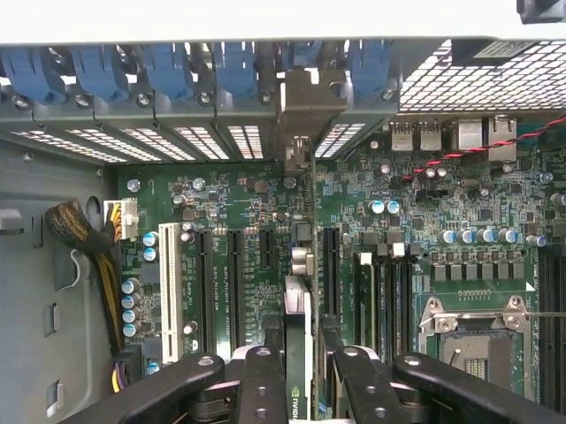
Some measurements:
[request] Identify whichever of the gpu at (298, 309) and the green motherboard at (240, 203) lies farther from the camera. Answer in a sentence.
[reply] Of the gpu at (298, 309) and the green motherboard at (240, 203), the more distant from the viewpoint is the green motherboard.
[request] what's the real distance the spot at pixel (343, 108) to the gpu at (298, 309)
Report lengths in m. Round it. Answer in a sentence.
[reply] The distance of the spot at pixel (343, 108) from the gpu at (298, 309) is about 0.08 m.
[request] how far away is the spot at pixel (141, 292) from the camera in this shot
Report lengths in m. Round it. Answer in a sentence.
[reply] Measured from the camera, the spot at pixel (141, 292) is 0.22 m away.
